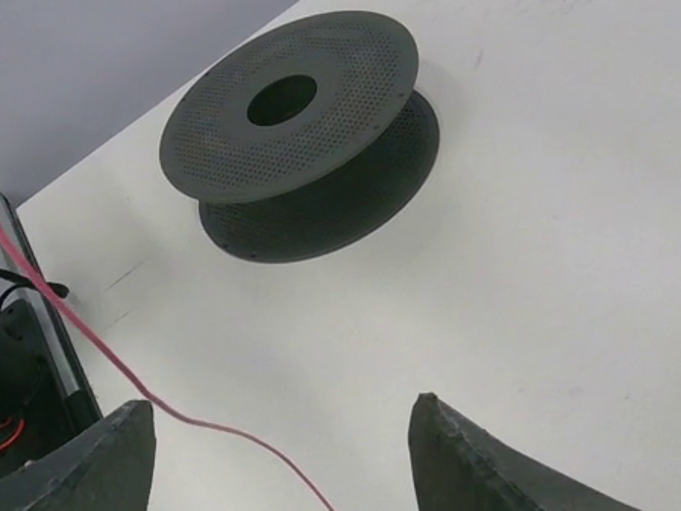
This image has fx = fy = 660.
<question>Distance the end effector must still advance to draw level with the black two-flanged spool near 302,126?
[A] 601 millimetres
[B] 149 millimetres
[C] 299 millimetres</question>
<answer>[C] 299 millimetres</answer>
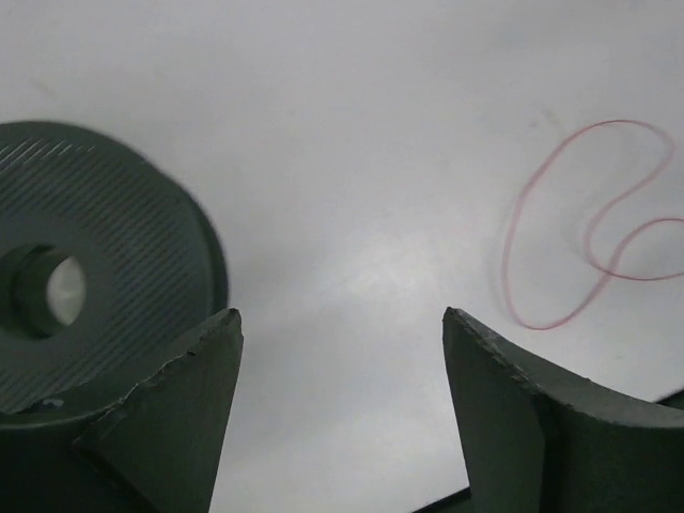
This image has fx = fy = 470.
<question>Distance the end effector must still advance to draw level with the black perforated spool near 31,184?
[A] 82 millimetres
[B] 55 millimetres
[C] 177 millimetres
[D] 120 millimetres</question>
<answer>[D] 120 millimetres</answer>
